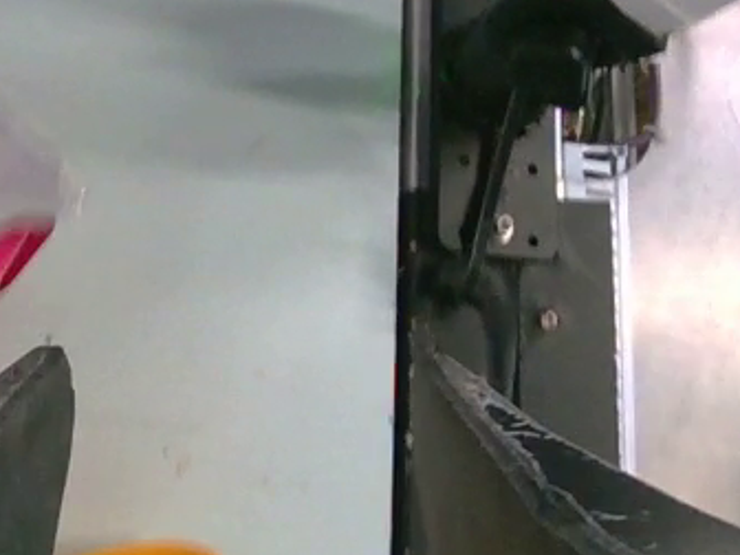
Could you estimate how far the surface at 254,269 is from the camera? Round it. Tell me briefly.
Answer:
Roughly 0.48 metres from the viewpoint.
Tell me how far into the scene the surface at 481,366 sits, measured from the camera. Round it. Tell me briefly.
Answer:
Maybe 0.51 metres.
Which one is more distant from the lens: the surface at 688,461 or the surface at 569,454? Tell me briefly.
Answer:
Farther: the surface at 688,461
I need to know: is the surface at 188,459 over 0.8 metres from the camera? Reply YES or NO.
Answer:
NO
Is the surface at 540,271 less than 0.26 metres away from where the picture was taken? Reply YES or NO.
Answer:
NO
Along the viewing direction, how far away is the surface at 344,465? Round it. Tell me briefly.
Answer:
Estimated at 0.47 metres.
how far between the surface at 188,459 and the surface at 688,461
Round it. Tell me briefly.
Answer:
About 0.27 metres, straight-line.
